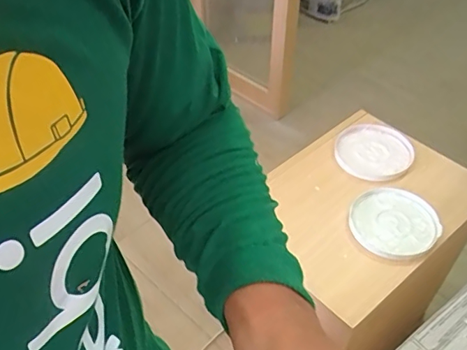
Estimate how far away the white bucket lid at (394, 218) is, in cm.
101.4
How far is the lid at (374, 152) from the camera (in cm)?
115.7
